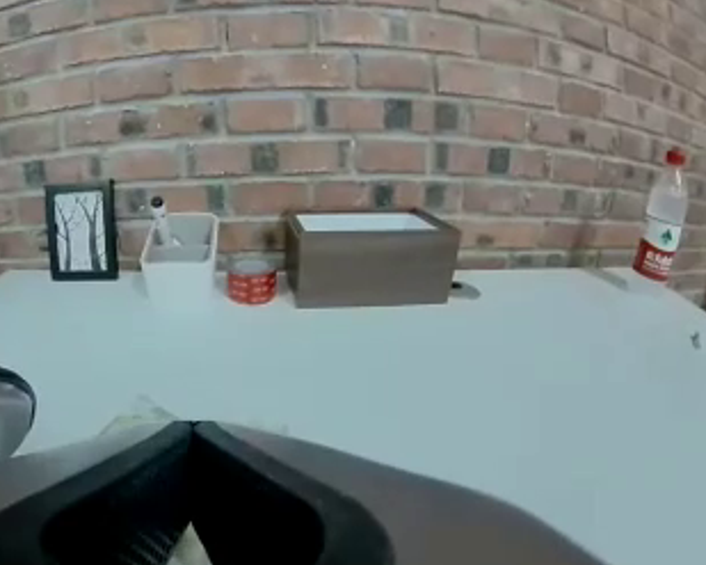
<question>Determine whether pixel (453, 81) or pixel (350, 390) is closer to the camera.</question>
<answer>I'd say pixel (350, 390).</answer>
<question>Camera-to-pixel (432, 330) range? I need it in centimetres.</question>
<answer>Pixel (432, 330) sits about 41 cm away.</answer>
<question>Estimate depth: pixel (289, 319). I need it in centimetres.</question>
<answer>It's 39 cm away.</answer>
